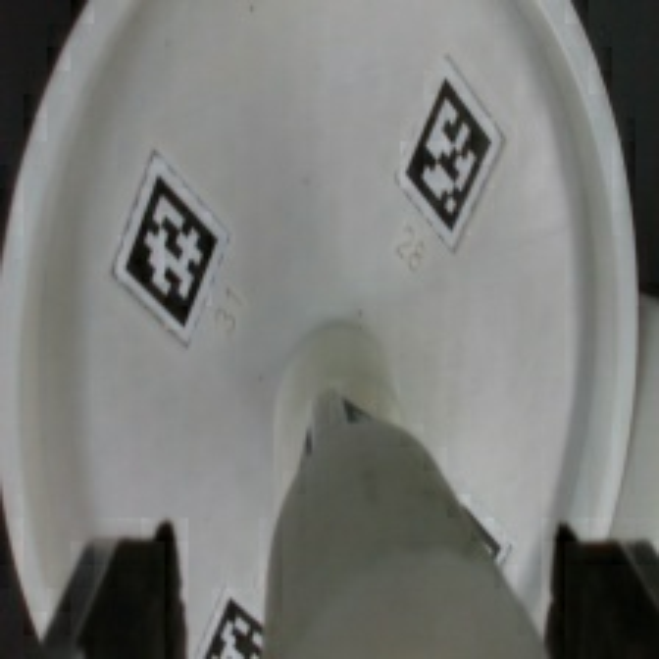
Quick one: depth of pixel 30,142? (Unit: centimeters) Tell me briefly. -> From where the picture was taken, pixel 30,142 is about 12.7 centimeters away.
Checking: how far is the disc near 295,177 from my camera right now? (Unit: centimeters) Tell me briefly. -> In this image, the depth of the disc near 295,177 is roughly 14.2 centimeters.
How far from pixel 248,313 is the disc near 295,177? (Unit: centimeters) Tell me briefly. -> Measured point to point, the disc near 295,177 and pixel 248,313 are 2.9 centimeters apart.
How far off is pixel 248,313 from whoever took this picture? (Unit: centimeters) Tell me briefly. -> Relative to the camera, pixel 248,313 sits at a depth of 14.9 centimeters.
